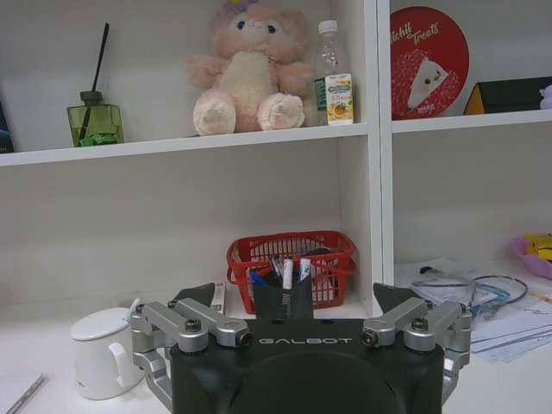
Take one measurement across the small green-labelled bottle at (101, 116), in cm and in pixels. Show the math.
Real size ≈ 10.1 cm
Edges: (69, 122), (120, 114)
Size in the image = √((120 − 69)² + (122 − 114)²) = 52 px
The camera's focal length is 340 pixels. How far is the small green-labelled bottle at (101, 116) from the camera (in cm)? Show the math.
Depth = focal length × real size ÷ size in the image = 340 × 10.1 ÷ 52 = 66.0 cm
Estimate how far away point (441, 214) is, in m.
0.806
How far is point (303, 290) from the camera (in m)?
0.543
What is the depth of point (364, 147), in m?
0.554
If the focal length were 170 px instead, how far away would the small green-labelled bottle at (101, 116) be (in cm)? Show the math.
Depth = focal length × real size ÷ size in the image = 170 × 10.1 ÷ 52 = 33.0 cm
